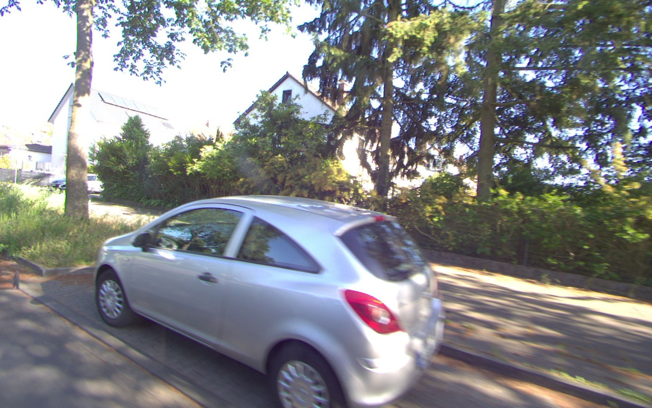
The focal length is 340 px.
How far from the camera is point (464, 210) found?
8.79 meters

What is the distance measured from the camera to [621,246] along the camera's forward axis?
7.74m

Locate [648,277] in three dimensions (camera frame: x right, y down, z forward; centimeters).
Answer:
(629, 121, 657)

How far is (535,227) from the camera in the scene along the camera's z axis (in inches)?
287

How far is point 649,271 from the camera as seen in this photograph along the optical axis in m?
6.59

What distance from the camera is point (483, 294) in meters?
5.59

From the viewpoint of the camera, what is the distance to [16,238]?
579cm

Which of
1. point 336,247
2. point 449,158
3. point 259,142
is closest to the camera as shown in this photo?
point 336,247

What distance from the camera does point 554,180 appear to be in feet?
30.8

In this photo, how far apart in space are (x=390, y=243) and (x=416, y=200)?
6211mm

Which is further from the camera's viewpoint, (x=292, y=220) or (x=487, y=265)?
(x=487, y=265)

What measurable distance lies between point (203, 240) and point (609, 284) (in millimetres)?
7680

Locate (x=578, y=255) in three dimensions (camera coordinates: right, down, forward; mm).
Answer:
(5317, 865, 7109)

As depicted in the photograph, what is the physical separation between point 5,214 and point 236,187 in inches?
230

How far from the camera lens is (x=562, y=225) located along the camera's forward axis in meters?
7.01

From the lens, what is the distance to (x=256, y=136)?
42.8ft

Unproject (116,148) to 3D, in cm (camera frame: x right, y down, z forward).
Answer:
(-1022, -300, 1624)

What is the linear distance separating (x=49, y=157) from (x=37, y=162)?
1.32m

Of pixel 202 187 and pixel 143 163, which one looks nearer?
pixel 202 187

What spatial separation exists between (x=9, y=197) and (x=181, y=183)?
5.70m

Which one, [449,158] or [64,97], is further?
[64,97]

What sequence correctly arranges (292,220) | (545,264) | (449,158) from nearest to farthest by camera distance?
1. (292,220)
2. (545,264)
3. (449,158)

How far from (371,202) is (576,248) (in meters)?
5.10
